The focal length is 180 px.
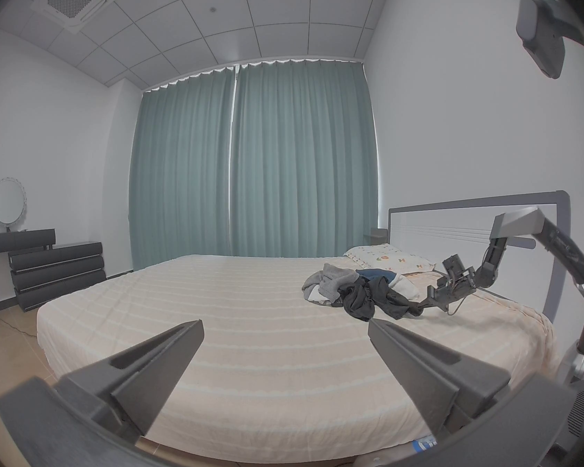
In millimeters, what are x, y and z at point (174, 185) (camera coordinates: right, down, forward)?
(-1475, -609, 1964)

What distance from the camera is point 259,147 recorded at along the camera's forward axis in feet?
6.257

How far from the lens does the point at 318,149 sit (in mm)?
1895

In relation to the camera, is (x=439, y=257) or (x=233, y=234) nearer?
(x=439, y=257)

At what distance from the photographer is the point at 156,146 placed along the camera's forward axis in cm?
193.5

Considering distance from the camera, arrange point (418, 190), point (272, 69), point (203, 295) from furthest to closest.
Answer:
point (272, 69) > point (418, 190) > point (203, 295)

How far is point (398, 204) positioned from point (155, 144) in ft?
9.884

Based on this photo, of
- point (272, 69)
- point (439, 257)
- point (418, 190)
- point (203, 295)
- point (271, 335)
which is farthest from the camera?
point (272, 69)

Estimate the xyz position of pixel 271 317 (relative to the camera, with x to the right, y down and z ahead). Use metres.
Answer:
(-0.070, 0.292, 0.590)

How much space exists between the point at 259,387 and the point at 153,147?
2890mm

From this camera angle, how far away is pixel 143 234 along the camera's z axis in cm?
202.4

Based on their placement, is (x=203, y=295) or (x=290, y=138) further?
(x=290, y=138)

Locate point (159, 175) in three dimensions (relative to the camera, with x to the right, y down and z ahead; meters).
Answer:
(-1.737, -0.767, 1.961)

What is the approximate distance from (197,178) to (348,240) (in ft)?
6.280

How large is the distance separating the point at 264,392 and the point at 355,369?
20.9 centimetres

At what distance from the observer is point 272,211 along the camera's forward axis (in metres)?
1.958

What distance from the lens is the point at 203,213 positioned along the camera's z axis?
1977 millimetres

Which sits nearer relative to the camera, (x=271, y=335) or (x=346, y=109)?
(x=271, y=335)

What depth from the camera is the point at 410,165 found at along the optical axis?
1246mm

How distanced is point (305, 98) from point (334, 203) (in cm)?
132.1

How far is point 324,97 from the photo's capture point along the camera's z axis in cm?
184.2

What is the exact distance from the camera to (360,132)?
6.134 ft

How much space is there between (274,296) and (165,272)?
0.805 metres
